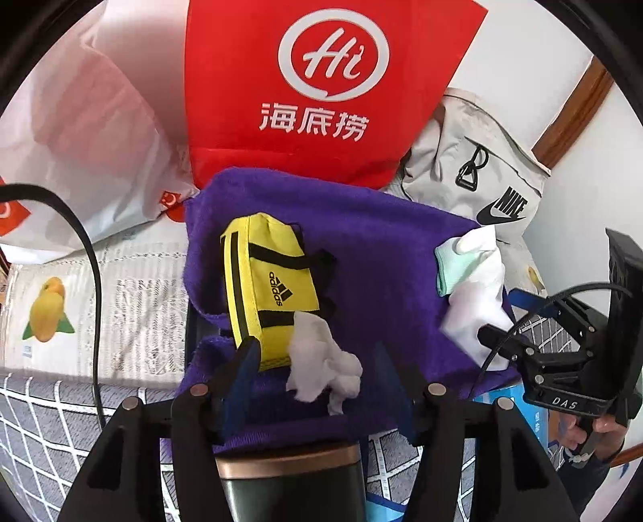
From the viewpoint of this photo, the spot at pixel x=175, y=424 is 0.055 m away.
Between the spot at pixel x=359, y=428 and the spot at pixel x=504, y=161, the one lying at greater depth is the spot at pixel x=504, y=161.
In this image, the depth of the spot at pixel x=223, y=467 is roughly 0.085 m.
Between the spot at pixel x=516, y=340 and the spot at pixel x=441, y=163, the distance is 0.226 m.
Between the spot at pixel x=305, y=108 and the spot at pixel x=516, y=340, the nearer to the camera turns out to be the spot at pixel x=516, y=340.
